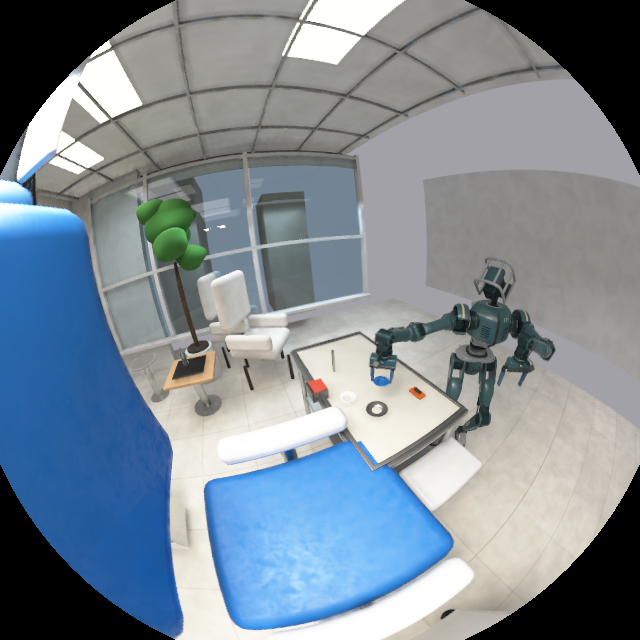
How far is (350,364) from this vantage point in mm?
1327

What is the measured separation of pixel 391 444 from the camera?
0.74 m

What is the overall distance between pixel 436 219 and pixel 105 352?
6477mm

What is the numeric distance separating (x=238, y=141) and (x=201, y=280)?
202.4 centimetres

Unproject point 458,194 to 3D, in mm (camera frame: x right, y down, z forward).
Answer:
(3466, -3140, 3839)

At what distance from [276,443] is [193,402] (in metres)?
2.06

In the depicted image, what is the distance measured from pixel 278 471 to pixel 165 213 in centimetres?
241.5

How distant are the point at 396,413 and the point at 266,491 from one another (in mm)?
673

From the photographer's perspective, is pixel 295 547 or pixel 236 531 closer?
pixel 295 547

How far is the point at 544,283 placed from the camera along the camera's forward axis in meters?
2.48

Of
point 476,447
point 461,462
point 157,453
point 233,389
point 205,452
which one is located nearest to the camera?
point 157,453

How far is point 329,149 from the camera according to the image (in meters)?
2.78

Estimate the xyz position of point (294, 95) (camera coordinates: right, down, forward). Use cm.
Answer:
(-25.1, -220.8, 122.2)

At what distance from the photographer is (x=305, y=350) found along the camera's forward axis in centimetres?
154.3

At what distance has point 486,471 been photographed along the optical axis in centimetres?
98.8

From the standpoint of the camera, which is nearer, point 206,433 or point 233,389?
point 206,433

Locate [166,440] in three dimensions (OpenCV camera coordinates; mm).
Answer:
(-435, 342, 419)

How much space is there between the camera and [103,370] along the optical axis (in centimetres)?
25.6

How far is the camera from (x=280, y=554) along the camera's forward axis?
35.1 cm

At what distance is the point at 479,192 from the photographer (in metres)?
3.28

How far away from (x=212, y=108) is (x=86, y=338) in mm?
2395

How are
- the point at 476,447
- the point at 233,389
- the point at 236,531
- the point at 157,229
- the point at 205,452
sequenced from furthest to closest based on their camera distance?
the point at 233,389 > the point at 157,229 > the point at 205,452 > the point at 476,447 > the point at 236,531
